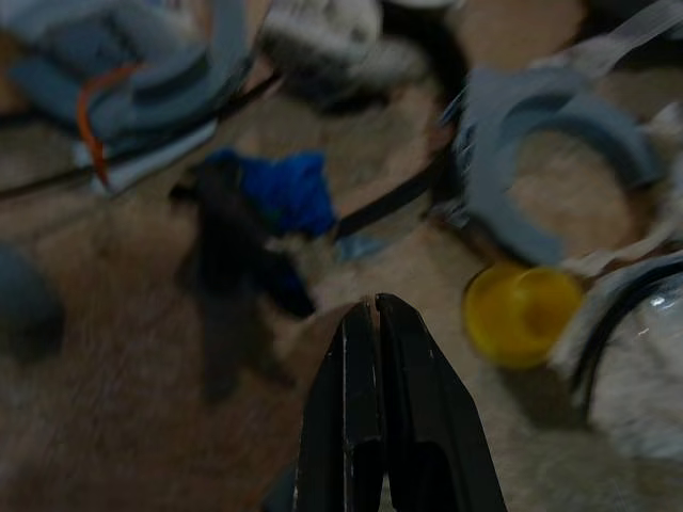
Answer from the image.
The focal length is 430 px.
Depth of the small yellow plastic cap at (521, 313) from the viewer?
It's roughly 11.9 cm from the lens.
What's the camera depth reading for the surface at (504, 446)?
The camera is 11.5 cm from the surface at (504, 446).
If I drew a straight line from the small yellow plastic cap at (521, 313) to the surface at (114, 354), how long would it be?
Just about 10.6 cm.
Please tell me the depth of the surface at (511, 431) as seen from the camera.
Roughly 11.6 cm.
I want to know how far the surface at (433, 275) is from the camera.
Around 12.5 cm.
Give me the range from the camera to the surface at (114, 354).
10.4 cm, roughly.
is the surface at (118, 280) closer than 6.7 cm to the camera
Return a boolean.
False
